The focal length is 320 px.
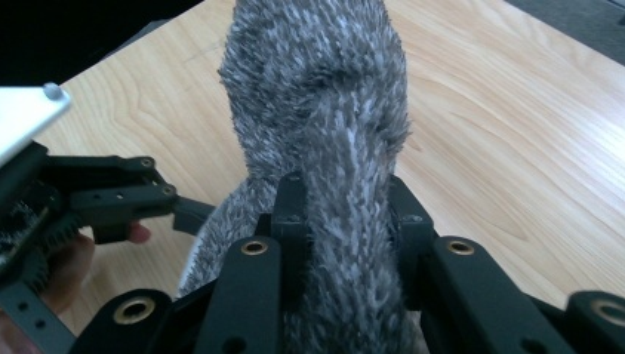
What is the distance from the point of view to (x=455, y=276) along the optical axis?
62 millimetres

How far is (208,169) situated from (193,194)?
0.03m

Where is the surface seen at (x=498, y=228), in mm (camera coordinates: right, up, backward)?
(134, -37, -231)

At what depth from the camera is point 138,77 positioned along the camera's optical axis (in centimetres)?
33.2

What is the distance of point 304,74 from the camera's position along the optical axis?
0.297 feet

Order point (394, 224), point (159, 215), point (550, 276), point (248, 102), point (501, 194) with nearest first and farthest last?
point (394, 224), point (248, 102), point (159, 215), point (550, 276), point (501, 194)

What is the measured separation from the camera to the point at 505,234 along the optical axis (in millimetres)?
229

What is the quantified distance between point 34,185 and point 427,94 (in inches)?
11.02

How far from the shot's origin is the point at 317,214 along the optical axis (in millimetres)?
78

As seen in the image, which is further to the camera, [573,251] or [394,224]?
[573,251]

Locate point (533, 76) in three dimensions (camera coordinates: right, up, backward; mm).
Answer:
(196, 89, -283)

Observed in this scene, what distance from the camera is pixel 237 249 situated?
2.74 inches

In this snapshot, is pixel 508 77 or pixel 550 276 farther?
pixel 508 77

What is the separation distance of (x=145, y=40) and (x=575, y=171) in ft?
1.40

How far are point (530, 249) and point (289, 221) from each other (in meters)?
0.22

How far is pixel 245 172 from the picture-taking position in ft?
0.89

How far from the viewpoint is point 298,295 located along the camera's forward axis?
0.252ft

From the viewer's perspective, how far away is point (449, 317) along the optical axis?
0.06 m

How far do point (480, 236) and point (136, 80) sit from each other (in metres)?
0.35

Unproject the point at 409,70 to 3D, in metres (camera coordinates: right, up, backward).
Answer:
(0.091, 0.100, -0.300)

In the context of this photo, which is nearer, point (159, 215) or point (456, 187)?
point (159, 215)

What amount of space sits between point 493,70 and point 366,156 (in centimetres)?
27.5

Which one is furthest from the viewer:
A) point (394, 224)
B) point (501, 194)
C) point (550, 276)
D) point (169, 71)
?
point (169, 71)
